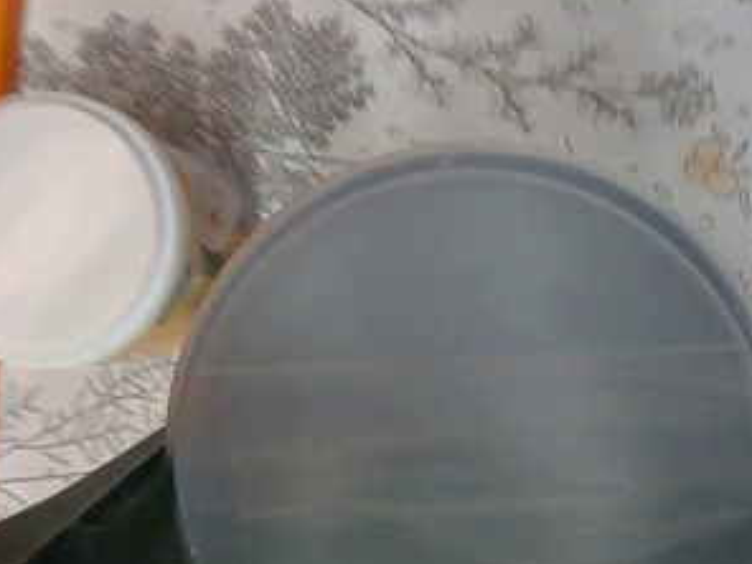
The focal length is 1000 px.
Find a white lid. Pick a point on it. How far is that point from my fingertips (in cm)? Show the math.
Where the fingertips would meet: pixel (479, 431), depth ≈ 14.9 cm
White lid: pixel (49, 219), depth ≈ 23.3 cm
Forward = object depth - fingertip depth = 23.3 - 14.9 = 8.4 cm
Right of the fingertips ≈ -10.1 cm
Down from the fingertips ≈ -3.9 cm
Total distance = √(forward² + right² + down²) = √(8.4² + (-10.1)² + (-3.9)²) = 13.7 cm
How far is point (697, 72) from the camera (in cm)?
29.4
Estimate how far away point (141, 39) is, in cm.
30.9
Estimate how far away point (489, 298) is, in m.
0.115
